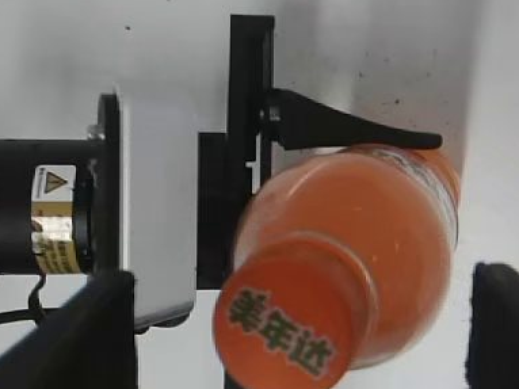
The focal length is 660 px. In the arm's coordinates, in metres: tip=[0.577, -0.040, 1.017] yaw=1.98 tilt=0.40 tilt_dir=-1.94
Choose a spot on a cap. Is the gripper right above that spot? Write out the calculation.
Cap: pixel (285, 334)
Going straight down, the gripper lands at: (308, 310)
Error right in the picture ≈ -0.004 m
Error up in the picture ≈ -0.005 m
Picture right, in the arm's axes = (cos(yaw), sin(yaw)) = (cos(1.98), sin(1.98)) = (-0.398, 0.917)
Picture up, in the arm's axes = (-sin(yaw), cos(yaw)) = (-0.917, -0.398)
Move = error right · picture right + error up · picture up = -0.004 · (-0.398, 0.917) + (-0.005) · (-0.917, -0.398) = (0.006, -0.002) m
New position = tip + move = (0.577, -0.040) + (0.006, -0.002) = (0.583, -0.042) m
Distance to move = √(0.006² + (-0.002)²) = 0.006 m
Lined up (within 0.02 m)? 0.006 < 0.02, so yes
